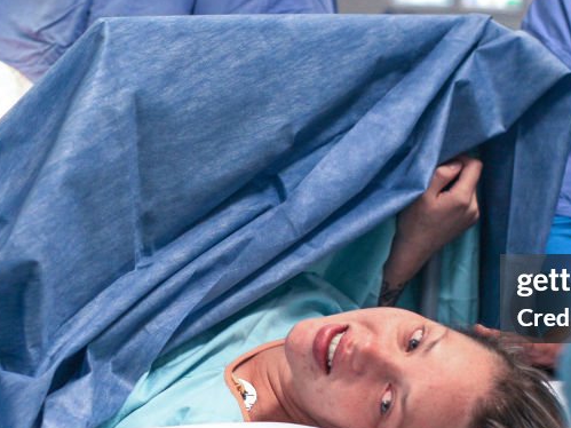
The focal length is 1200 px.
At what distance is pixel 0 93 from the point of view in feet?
6.30

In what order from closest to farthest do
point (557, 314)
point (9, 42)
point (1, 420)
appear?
point (1, 420) < point (557, 314) < point (9, 42)

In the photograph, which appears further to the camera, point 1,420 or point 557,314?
point 557,314

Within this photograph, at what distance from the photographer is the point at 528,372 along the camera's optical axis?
154cm

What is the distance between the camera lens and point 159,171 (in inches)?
61.3

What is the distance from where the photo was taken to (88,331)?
4.85ft

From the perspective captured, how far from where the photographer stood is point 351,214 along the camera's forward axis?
1631 millimetres

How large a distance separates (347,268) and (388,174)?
0.59 ft

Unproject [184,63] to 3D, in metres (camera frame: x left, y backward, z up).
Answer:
(0.13, -1.56, 0.19)

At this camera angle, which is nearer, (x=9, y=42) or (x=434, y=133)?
(x=434, y=133)

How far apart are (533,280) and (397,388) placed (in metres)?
0.36

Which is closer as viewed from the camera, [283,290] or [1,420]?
[1,420]

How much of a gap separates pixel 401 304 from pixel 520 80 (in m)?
0.39

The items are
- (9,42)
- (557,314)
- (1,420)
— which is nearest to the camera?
(1,420)

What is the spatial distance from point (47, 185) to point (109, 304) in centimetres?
17

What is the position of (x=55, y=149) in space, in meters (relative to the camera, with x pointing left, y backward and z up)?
(0.28, -1.49, 0.08)

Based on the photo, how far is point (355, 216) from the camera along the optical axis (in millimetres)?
1623

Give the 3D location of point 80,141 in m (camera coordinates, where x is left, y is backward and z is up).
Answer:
(0.25, -1.48, 0.09)

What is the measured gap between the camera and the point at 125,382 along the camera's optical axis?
1.51 meters

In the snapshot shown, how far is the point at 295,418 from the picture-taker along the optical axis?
1563 mm

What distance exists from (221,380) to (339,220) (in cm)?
27

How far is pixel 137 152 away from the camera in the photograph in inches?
60.5

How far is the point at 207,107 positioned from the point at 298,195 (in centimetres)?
17
